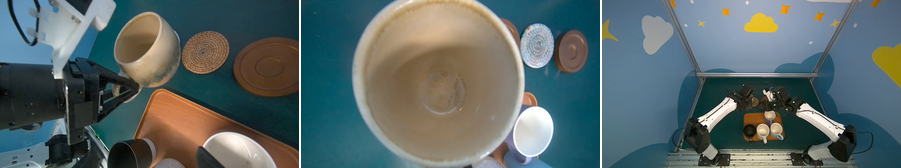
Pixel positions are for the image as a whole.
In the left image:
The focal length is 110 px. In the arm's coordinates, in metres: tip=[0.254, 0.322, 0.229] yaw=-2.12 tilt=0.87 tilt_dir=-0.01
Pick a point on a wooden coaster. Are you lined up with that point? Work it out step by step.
Wooden coaster: at (269, 66)
Going straight down, the gripper lands at: (188, 131)
Gap right in the image ~ 0.163 m
Gap up in the image ~ 0.119 m
Image right, in the arm's axes = (cos(yaw), sin(yaw)) = (cos(-2.12), sin(-2.12)) = (-0.522, -0.853)
Image up, in the arm's axes = (-sin(yaw), cos(yaw)) = (0.853, -0.522)
Move = gap right * image right + gap up * image up = 0.163 * (-0.522, -0.853) + 0.119 * (0.853, -0.522) = (0.016, -0.201) m
Goal = tip + move = (0.254, 0.322) + (0.016, -0.201) = (0.270, 0.121) m
Distance to move = sqrt(0.016**2 + (-0.201)**2) = 0.202 m
Lined up (within 0.02 m)? 0.202 >= 0.02, so no
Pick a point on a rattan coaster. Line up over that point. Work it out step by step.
Rattan coaster: at (205, 52)
Going straight down, the gripper lands at: (188, 131)
Gap right in the image ~ 0.061 m
Gap up in the image ~ 0.182 m
Image right, in the arm's axes = (cos(yaw), sin(yaw)) = (cos(-2.12), sin(-2.12)) = (-0.522, -0.853)
Image up, in the arm's axes = (-sin(yaw), cos(yaw)) = (0.853, -0.522)
Move = gap right * image right + gap up * image up = 0.061 * (-0.522, -0.853) + 0.182 * (0.853, -0.522) = (0.123, -0.147) m
Goal = tip + move = (0.254, 0.322) + (0.123, -0.147) = (0.377, 0.175) m
Distance to move = sqrt(0.123**2 + (-0.147)**2) = 0.192 m
Lined up to begin with (within 0.02 m)? 0.192 >= 0.02, so no
